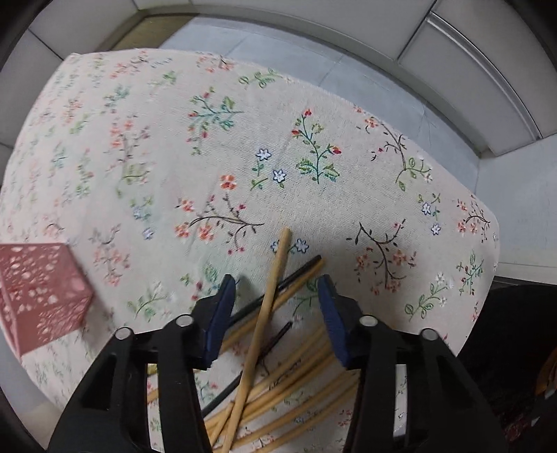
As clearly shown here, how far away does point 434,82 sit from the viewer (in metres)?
0.347

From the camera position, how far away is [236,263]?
0.134m

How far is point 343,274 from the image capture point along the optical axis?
5.24 inches

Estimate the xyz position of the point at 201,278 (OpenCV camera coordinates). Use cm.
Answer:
(-5.2, 3.4, 13.4)

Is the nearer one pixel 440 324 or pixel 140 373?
pixel 140 373

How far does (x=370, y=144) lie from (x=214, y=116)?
0.114 m

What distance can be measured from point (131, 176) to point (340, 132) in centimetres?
16.0

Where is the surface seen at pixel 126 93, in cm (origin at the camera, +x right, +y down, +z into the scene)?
(-15.0, -13.2, 13.9)

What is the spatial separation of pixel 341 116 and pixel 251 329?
162 mm

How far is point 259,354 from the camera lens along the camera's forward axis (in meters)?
0.131

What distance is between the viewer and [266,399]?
128mm

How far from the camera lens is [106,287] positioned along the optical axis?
134 mm

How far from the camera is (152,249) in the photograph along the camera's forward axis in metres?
0.135

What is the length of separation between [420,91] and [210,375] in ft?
2.488

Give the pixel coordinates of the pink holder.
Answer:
(38,296)

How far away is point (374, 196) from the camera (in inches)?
5.24

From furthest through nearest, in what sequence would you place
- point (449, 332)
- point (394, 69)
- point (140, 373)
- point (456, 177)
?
point (456, 177) → point (394, 69) → point (449, 332) → point (140, 373)

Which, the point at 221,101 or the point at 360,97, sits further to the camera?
the point at 360,97
